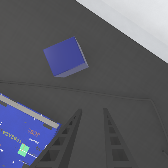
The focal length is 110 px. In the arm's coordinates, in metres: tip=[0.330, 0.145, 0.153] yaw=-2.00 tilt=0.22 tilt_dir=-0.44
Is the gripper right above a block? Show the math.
Block: at (65, 58)
Where the gripper would land: (94, 101)
Gap right in the picture: about -0.034 m
Gap up in the picture: about 0.065 m
Picture right, in the arm's axes = (cos(yaw), sin(yaw)) = (cos(-2.00), sin(-2.00)) = (-0.416, -0.909)
Picture up, in the arm's axes = (-sin(yaw), cos(yaw)) = (0.909, -0.416)
Move = gap right * picture right + gap up * picture up = -0.034 * (-0.416, -0.909) + 0.065 * (0.909, -0.416) = (0.073, 0.004) m
Target = tip + move = (0.330, 0.145) + (0.073, 0.004) = (0.403, 0.149) m
Length of the move = sqrt(0.073^2 + 0.004^2) = 0.073 m
Lined up (within 0.02 m)? 0.073 >= 0.02, so no
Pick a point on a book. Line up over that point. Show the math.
Book: at (16, 131)
Where the gripper would land: (94, 101)
Gap right in the picture: about -0.119 m
Gap up in the picture: about -0.039 m
Picture right, in the arm's axes = (cos(yaw), sin(yaw)) = (cos(-2.00), sin(-2.00)) = (-0.416, -0.909)
Picture up, in the arm's axes = (-sin(yaw), cos(yaw)) = (0.909, -0.416)
Move = gap right * picture right + gap up * picture up = -0.119 * (-0.416, -0.909) + (-0.039) * (0.909, -0.416) = (0.014, 0.124) m
Target = tip + move = (0.330, 0.145) + (0.014, 0.124) = (0.344, 0.269) m
Length of the move = sqrt(0.014^2 + 0.124^2) = 0.125 m
Lined up to begin with (within 0.02 m)? 0.125 >= 0.02, so no
